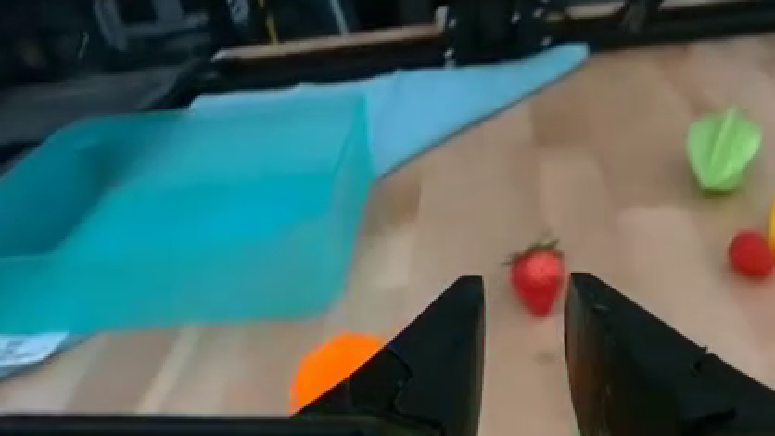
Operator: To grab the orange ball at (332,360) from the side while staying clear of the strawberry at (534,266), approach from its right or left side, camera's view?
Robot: Left
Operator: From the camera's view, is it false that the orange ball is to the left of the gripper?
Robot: No
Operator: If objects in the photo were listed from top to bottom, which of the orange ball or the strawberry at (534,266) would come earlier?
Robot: The strawberry
